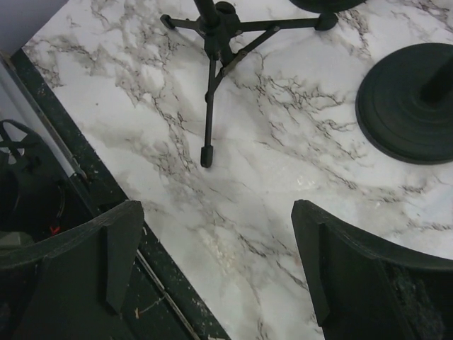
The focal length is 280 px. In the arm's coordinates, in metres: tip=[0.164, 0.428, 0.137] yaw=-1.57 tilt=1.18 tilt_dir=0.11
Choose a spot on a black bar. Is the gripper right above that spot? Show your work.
Black bar: pixel (439, 85)
Where the gripper would land: (255, 227)
Gap right in the image ≈ 0.155 m
Gap up in the image ≈ 0.099 m
Image right, in the arm's axes = (cos(yaw), sin(yaw)) = (cos(-1.57), sin(-1.57)) = (0.001, -1.000)
Image up, in the arm's axes = (-sin(yaw), cos(yaw)) = (1.000, 0.001)
Move = gap right × image right + gap up × image up = 0.155 × (0.001, -1.000) + 0.099 × (1.000, 0.001) = (0.099, -0.155) m
Goal = tip + move = (0.164, 0.428) + (0.099, -0.155) = (0.263, 0.273) m
Length of the move = √(0.099² + (-0.155)²) = 0.184 m
Lined up (within 0.02 m)? 0.184 ≥ 0.02, so no
